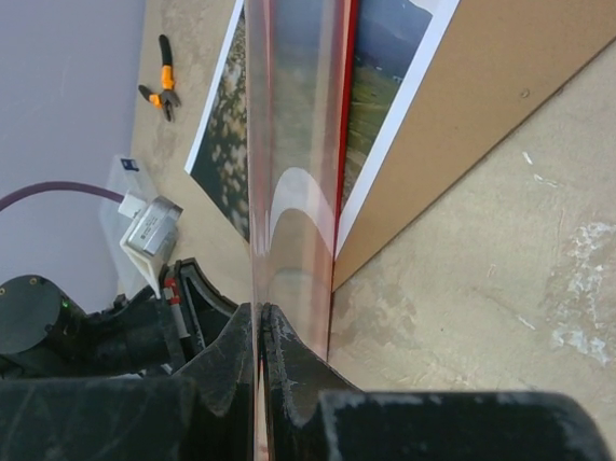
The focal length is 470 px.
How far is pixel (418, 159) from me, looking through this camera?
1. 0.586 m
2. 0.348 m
2
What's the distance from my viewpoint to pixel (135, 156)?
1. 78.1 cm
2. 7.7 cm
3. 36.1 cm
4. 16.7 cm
1
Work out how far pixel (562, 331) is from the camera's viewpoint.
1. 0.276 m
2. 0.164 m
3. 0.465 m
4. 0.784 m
1
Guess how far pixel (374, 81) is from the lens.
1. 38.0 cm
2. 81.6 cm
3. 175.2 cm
1
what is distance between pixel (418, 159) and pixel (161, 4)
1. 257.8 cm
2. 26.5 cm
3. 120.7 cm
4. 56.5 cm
4
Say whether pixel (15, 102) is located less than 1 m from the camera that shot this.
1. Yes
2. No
1
